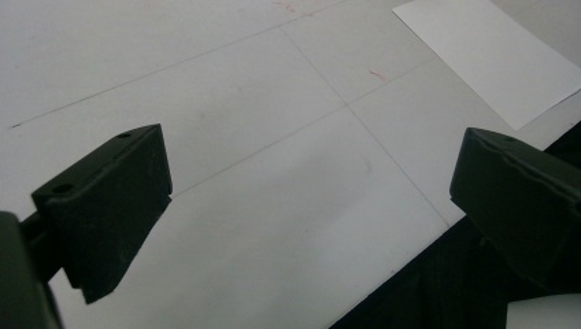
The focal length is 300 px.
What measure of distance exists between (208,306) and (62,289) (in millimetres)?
72

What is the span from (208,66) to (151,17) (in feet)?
0.226

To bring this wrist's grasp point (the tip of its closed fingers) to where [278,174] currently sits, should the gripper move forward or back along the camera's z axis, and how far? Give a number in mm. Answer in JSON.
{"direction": "forward", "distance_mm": 82}

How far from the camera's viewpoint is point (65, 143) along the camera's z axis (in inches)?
7.18

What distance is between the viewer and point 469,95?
0.780 feet

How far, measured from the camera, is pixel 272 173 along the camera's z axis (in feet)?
0.623

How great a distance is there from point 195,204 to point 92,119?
0.298 feet

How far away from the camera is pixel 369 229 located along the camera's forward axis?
18.1 centimetres

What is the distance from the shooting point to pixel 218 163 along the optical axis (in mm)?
189

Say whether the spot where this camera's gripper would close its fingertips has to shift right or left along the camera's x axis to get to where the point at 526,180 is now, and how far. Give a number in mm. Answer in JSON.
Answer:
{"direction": "right", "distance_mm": 46}

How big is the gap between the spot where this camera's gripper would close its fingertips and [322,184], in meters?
0.086

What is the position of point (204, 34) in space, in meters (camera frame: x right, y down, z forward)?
(-0.068, -0.103, 0.234)

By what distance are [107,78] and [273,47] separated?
4.83 inches

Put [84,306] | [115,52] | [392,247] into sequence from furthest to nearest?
[115,52] → [392,247] → [84,306]

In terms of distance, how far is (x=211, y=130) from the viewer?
0.198m

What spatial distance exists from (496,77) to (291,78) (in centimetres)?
17.6

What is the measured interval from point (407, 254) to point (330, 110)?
0.109 metres

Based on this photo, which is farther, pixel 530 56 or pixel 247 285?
pixel 530 56

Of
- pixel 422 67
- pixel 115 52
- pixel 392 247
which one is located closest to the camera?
pixel 392 247

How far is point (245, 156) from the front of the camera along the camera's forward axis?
0.193 meters

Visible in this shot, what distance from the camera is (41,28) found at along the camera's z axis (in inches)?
8.60

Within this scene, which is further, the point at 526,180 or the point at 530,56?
the point at 530,56

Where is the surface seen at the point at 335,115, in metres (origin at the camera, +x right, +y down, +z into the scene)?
(0.032, -0.035, 0.215)

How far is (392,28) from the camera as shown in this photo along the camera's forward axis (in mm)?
262

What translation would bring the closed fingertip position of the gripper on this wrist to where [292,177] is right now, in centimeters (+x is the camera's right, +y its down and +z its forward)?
(-0.3, 1.3, 8.3)

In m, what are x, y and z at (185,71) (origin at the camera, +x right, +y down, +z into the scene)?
(-0.077, -0.068, 0.217)

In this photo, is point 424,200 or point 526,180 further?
point 424,200
